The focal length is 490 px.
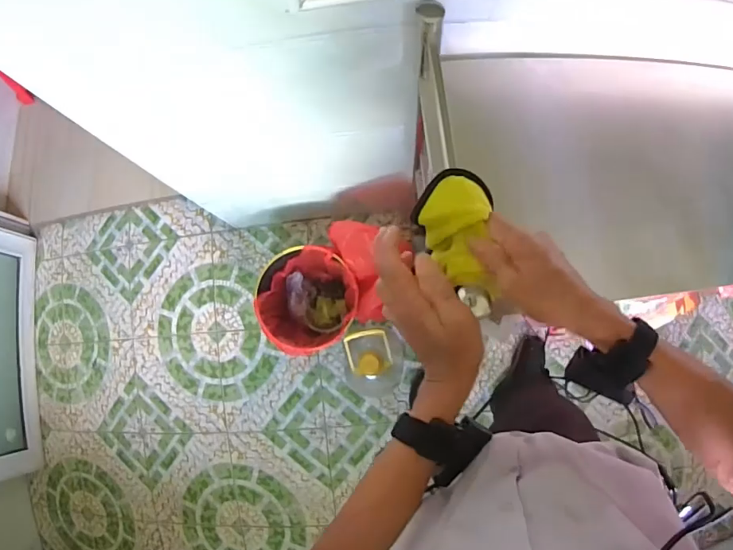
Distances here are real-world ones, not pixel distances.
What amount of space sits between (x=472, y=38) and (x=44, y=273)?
5.403 feet

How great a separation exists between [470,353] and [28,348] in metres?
1.661

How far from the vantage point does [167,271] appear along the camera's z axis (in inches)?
57.07

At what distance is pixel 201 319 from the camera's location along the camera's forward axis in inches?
56.43

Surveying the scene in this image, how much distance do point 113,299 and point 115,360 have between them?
0.201 metres

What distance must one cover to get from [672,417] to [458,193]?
0.933 ft

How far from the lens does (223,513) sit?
1339 millimetres

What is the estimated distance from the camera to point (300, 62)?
1.932ft

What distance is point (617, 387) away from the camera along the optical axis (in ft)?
1.298

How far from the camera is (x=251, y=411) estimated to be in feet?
4.554

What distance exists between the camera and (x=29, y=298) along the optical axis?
1.455m

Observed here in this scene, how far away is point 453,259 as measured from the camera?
463mm

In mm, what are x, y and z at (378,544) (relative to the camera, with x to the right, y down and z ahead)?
(8, 215, 348)

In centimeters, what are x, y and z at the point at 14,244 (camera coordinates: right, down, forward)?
(-127.1, -11.6, 142.2)

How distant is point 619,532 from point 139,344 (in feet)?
4.865

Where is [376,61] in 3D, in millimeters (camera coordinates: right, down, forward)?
(11, -282, 604)

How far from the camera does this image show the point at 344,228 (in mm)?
1115
